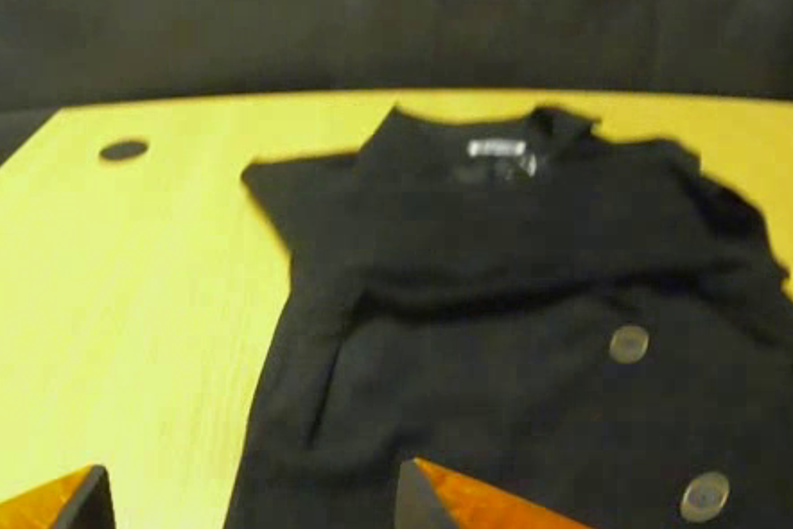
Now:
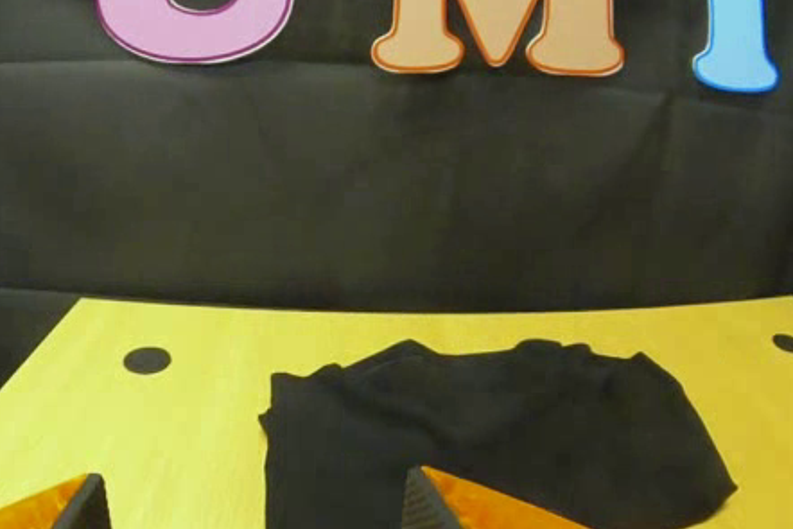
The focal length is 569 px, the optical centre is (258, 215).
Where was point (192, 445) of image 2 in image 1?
[171, 228]
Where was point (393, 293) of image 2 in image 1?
[385, 72]
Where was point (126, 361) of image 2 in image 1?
[101, 154]
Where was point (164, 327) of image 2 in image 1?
[142, 121]
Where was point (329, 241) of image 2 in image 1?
[312, 29]
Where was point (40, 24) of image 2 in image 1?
out of view
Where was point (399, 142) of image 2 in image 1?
out of view
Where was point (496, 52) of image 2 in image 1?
out of view
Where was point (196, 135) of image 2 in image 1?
out of view
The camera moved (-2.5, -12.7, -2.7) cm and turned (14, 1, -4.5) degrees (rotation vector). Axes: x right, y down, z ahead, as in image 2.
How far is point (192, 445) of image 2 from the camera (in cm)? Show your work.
Same point in image 1: (171, 228)
Lens distortion: too large to triangulate
Depth ≈ 44.3 cm
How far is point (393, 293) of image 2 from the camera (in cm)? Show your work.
Same point in image 1: (385, 72)
Lens distortion: too large to triangulate
Depth ≈ 75.9 cm
